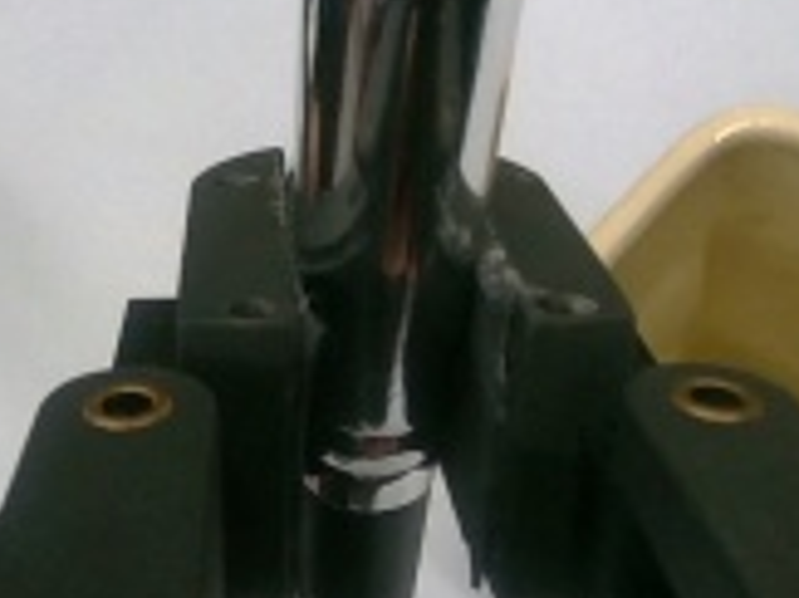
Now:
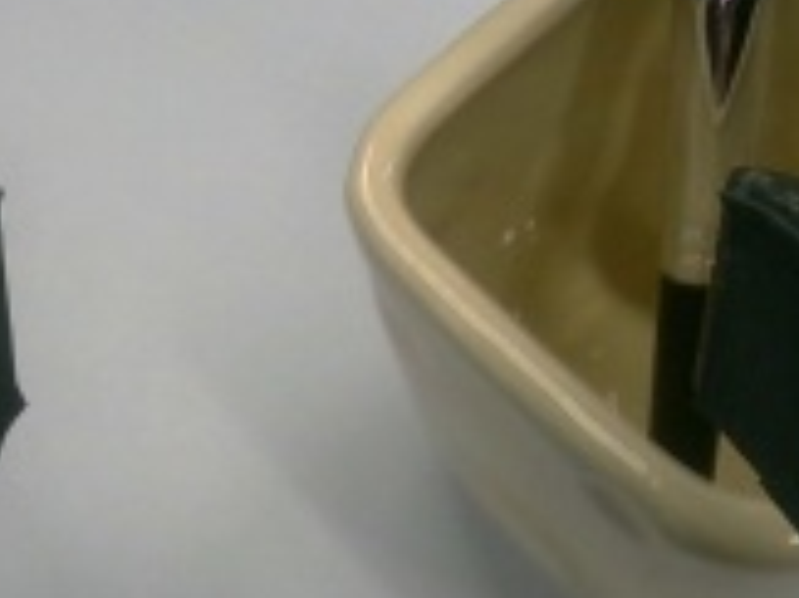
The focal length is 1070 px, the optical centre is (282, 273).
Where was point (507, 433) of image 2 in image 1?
hidden
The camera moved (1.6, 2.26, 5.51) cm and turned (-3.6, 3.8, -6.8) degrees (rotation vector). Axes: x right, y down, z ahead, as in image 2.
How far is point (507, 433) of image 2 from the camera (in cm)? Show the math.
In image 1: hidden, so can't triangulate
Depth by eye ≈ 14.7 cm
